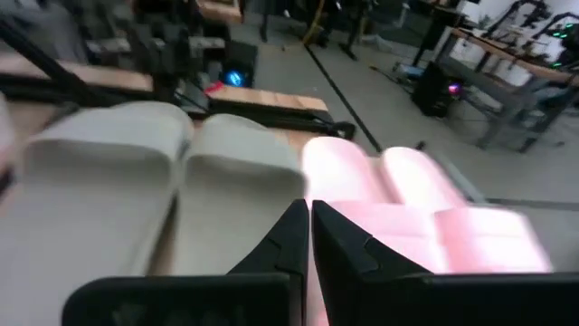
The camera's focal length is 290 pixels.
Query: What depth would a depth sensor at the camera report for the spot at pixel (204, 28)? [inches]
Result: 15.8 inches
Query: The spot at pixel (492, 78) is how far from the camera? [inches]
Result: 117.3 inches
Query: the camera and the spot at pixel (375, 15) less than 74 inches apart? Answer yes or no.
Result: no
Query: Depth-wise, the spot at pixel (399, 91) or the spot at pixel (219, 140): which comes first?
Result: the spot at pixel (219, 140)
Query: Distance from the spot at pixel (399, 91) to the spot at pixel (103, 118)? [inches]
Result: 150.4 inches
